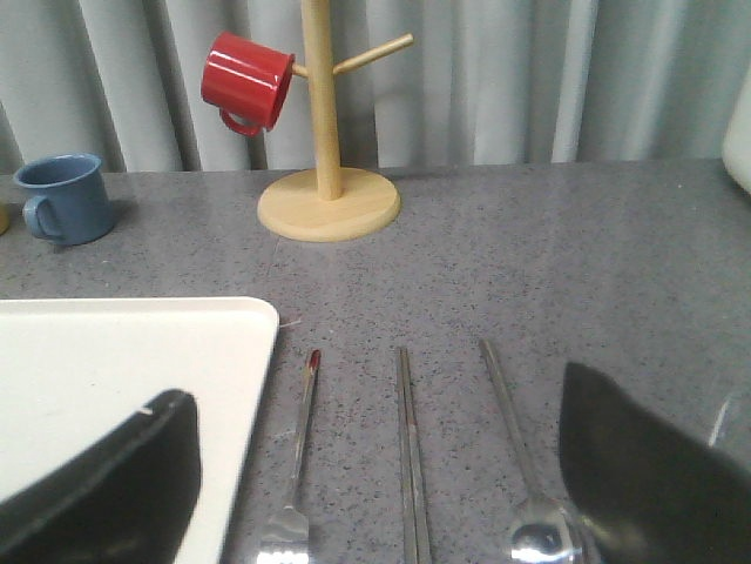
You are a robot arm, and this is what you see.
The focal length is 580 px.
Q1. Which way could the fork at (285, 531) slide in the image and risk hitting the spoon at (546, 535), left or right?
A1. Right.

Q2. After a top-bottom mirror of this image, would the spoon at (546, 535) sit in the left or right half?
A2. Right.

Q3. Which side border of the image, left or right, has more space between it and the tray at (82, 361)?
A3. Right.

